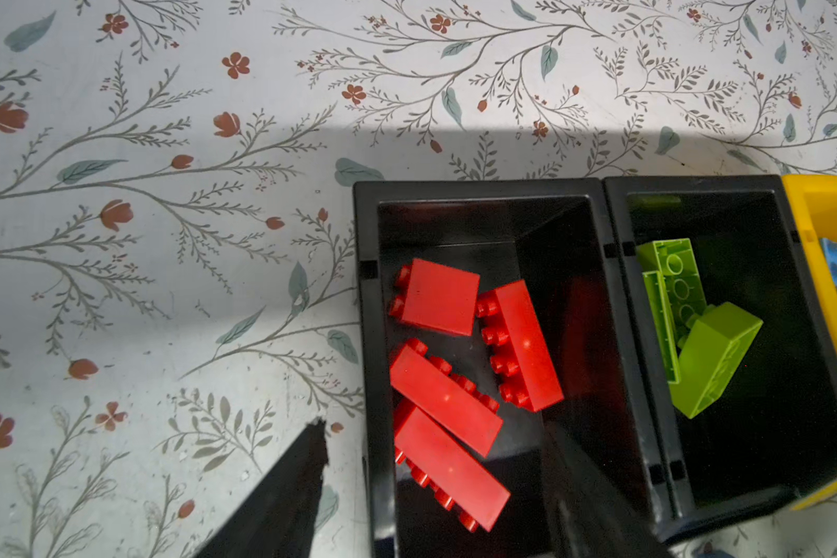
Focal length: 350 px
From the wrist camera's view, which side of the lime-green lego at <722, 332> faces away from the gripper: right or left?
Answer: right
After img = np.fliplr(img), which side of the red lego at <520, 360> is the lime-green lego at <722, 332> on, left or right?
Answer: left
